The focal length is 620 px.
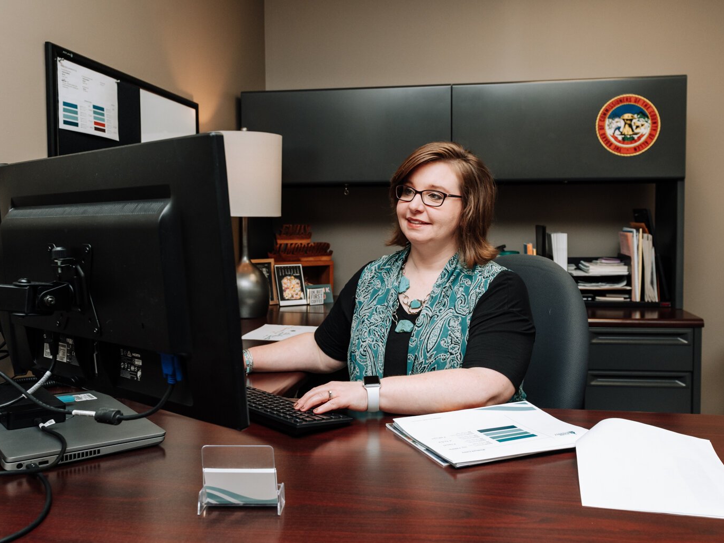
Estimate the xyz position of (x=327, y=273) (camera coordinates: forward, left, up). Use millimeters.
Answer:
(3172, 176, -8)

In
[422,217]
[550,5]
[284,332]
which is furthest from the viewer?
[550,5]

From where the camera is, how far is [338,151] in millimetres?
2946

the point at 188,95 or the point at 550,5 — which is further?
the point at 550,5

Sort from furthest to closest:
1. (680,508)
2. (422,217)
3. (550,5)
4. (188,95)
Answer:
1. (550,5)
2. (188,95)
3. (422,217)
4. (680,508)

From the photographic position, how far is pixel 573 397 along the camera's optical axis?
147 centimetres

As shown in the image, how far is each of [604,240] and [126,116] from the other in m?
2.37

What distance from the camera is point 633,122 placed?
2739 mm

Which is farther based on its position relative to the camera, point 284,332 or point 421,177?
point 284,332

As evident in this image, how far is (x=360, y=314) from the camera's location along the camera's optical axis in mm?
1616

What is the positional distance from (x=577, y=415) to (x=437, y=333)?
1.36 ft

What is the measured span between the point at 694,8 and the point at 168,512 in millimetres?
3390

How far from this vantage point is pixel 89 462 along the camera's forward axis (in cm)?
95

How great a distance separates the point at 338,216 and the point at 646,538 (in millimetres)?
2853

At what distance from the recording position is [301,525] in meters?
0.75

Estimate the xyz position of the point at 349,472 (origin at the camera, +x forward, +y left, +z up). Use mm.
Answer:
(904, 18, -293)

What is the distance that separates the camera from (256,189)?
2.47 meters

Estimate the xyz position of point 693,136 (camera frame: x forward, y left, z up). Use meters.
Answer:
(3.11, -1.67, 0.68)

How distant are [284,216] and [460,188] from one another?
200cm

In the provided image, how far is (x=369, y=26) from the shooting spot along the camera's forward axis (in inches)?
133

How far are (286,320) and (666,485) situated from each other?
5.70ft

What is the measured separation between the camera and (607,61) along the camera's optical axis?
10.4ft

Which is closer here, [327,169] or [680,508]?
[680,508]
